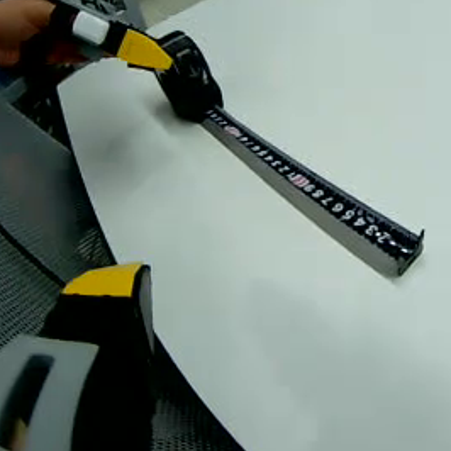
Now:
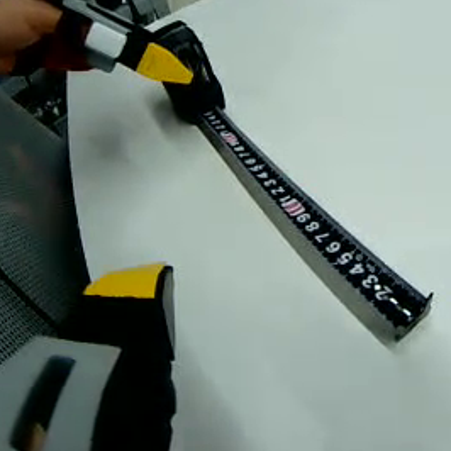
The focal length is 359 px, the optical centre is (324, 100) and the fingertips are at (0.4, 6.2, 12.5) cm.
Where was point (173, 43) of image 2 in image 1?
[176, 49]
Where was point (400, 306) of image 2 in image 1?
[399, 245]
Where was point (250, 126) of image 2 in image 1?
[250, 121]
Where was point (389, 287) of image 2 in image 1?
[388, 233]
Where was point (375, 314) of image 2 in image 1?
[379, 255]
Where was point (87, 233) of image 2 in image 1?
[107, 228]
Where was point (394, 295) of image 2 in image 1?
[393, 238]
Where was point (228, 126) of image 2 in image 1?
[229, 121]
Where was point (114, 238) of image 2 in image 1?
[135, 229]
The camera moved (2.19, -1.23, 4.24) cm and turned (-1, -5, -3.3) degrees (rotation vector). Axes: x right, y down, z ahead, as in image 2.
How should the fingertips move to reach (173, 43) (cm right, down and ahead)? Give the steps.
Same point in image 1: (176, 49)
Lens distortion: significant, but it mostly cancels in the depth
With the camera's turn undone = (176, 49) rotated by (1, 5, 3.3) degrees = (214, 37)
Shift in x = 214 - 173 = 41 px
Pixels from centre = 214 - 324 = -110 px
Depth = (focal length × move right - pixels from centre × move ahead) / shift = (359 × 2.19 - (-110) × 4.24) / 41 = (786.21 - (-466.4)) / 41 = 1252.61 / 41 = 30.6 cm
Right of the camera ≈ -13.7 cm
Down from the camera ≈ -5.2 cm
From the fingertips = (right, down, depth) - fingertips = (-13.7, -5.2, 30.6) - (0.4, 6.2, 12.5) = (-14.1, -11.4, 18.1) cm
If I closed now, would that point be between the fingertips? no
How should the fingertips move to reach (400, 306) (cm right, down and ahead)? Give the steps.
Same point in image 1: (399, 245)
Lens distortion: too large to triangulate
Estimated depth ≈ 14.8 cm
Right of the camera ≈ 3.6 cm
Down from the camera ≈ 9.8 cm
From the fingertips = (right, down, depth) - fingertips = (3.6, 9.8, 14.8) - (0.4, 6.2, 12.5) = (3.2, 3.6, 2.3) cm
If I closed now, would that point be between the fingertips? no
